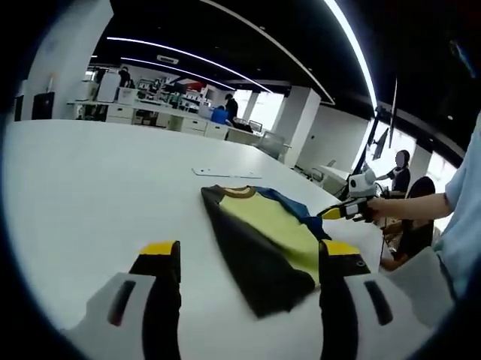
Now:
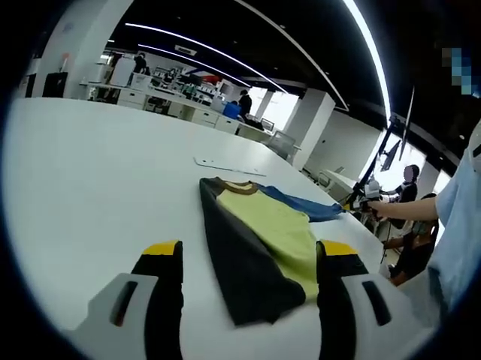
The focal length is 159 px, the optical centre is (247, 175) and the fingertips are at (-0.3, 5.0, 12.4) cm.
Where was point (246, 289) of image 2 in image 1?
[261, 282]
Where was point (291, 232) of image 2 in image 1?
[293, 229]
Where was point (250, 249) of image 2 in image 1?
[257, 246]
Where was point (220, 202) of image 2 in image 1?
[223, 207]
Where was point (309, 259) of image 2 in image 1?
[313, 251]
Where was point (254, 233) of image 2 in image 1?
[258, 232]
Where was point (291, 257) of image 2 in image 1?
[297, 251]
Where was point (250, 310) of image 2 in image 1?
[268, 301]
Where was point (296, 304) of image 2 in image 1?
[308, 292]
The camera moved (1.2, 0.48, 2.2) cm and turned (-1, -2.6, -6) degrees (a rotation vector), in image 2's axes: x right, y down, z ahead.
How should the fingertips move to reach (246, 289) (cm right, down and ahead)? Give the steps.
Match in image 1: (261, 282)
Lens distortion: noticeable, but triangulation still works here
With the camera's turn undone = (261, 282) rotated by (1, 2.6, 6) degrees = (257, 280)
Disparity in x = 257 − 246 = 11 px
Pixels from centre = 257 − 247 = 10 px
Depth = (focal length × move right − pixels from centre × move ahead) / disparity = (159 × 1.2 − 10 × 2.2) / 11 = (190.8 − 22) / 11 = 168.8 / 11 = 15.3 cm
Right of the camera ≈ -0.1 cm
Down from the camera ≈ 13.8 cm
From the fingertips = (right, down, depth) − fingertips = (-0.1, 13.8, 15.3) − (-0.3, 5.0, 12.4) = (0.2, 8.8, 2.9) cm
Would closing now pinch that exact spot? no
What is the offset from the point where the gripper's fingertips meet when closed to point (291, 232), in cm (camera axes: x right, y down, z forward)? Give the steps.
Match in image 1: (293, 229)
Lens distortion: small
With the camera's turn undone = (293, 229) rotated by (1, 2.6, 6) degrees = (295, 232)
Disparity in x = 295 − 291 = 4 px, too small to triangulate
Estimated depth ≈ 32.5 cm
Right of the camera ≈ 9.8 cm
Down from the camera ≈ 12.8 cm
From the fingertips = (right, down, depth) − fingertips = (9.8, 12.8, 32.5) − (-0.3, 5.0, 12.4) = (10.1, 7.8, 20.1) cm
Would closing now pinch that exact spot? no
